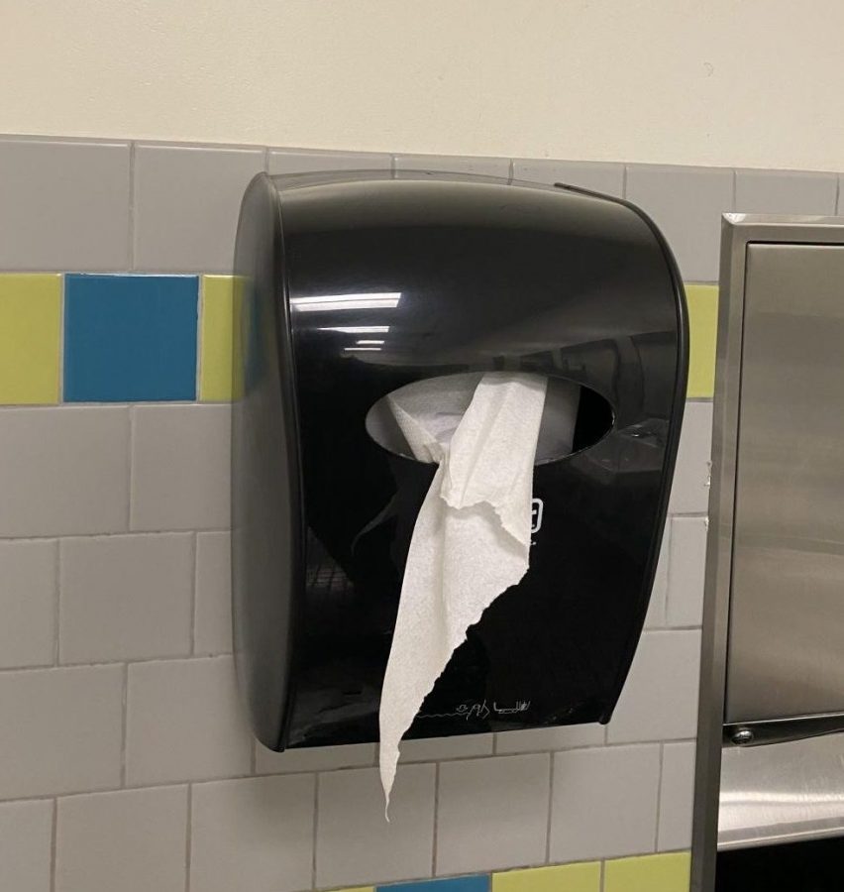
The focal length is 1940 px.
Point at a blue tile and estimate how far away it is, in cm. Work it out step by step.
Position in the image: (130, 338)
Edge pixels: (64, 352), (195, 323)
Apparent size = √((195 - 64)² + (352 - 323)²) = 134 px
Actual size ≈ 10.8 cm
Distance = focal length × actual size / apparent size = 1940 × 10.8 / 134 = 156.4 cm
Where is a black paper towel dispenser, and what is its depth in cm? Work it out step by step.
Position in the image: (367, 489)
Edge pixels: (410, 734), (477, 179)
Apparent size = √((477 - 410)² + (734 - 179)²) = 559 px
Actual size ≈ 39.8 cm
Distance = focal length × actual size / apparent size = 1940 × 39.8 / 559 = 138.1 cm
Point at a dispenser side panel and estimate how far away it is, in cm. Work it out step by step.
Position in the image: (263, 470)
Edge pixels: (260, 176), (271, 747)
Apparent size = √((271 - 260)² + (747 - 176)²) = 571 px
Actual size ≈ 41.5 cm
Distance = focal length × actual size / apparent size = 1940 × 41.5 / 571 = 141.0 cm
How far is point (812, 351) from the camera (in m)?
1.761
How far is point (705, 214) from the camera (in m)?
1.719
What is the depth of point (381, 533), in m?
1.352
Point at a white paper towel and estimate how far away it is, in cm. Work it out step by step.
Position in the image: (460, 526)
Edge pixels: (388, 803), (495, 372)
Apparent size = √((495 - 388)² + (803 - 372)²) = 444 px
Actual size ≈ 31.0 cm
Distance = focal length × actual size / apparent size = 1940 × 31.0 / 444 = 135.5 cm
